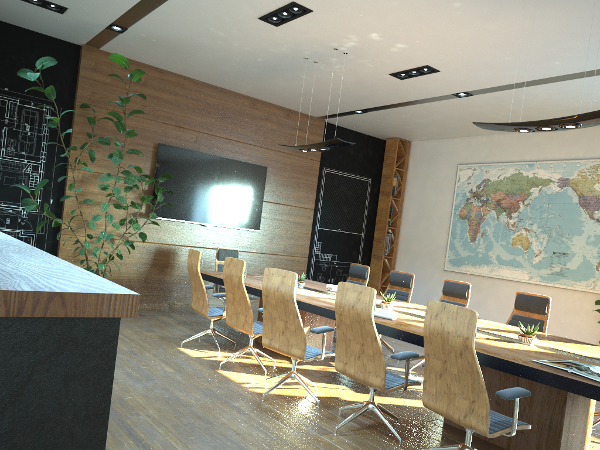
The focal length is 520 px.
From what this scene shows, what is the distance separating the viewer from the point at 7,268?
1.39 m

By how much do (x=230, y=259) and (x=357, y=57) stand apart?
3.08 m

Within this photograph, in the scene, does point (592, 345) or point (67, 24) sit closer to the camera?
point (592, 345)

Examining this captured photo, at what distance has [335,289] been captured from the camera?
6.42m

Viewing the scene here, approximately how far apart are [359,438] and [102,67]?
248 inches

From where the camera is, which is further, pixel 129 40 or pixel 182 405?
pixel 129 40

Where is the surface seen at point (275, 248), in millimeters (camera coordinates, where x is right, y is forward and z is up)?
(-448, 9560, 16)

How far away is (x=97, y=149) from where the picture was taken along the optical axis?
7494mm

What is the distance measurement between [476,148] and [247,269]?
190 inches

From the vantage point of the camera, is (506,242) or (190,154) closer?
(190,154)

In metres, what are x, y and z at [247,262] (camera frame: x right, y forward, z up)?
(-0.93, 9.22, -0.23)

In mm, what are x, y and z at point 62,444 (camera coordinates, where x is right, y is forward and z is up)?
(-539, 1179, -444)

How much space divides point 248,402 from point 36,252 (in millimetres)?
2729

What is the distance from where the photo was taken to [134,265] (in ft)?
26.2

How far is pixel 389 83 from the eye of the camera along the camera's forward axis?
7290 mm

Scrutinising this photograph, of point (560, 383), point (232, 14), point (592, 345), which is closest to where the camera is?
point (560, 383)

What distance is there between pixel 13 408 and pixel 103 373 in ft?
0.63

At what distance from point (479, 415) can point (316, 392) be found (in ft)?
6.54

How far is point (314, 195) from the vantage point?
394 inches

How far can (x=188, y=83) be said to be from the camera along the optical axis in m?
8.24

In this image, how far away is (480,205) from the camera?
952 centimetres

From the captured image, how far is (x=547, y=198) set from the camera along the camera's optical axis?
8.54 meters

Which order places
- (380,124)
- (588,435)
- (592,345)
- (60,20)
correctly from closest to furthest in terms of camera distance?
1. (588,435)
2. (592,345)
3. (60,20)
4. (380,124)
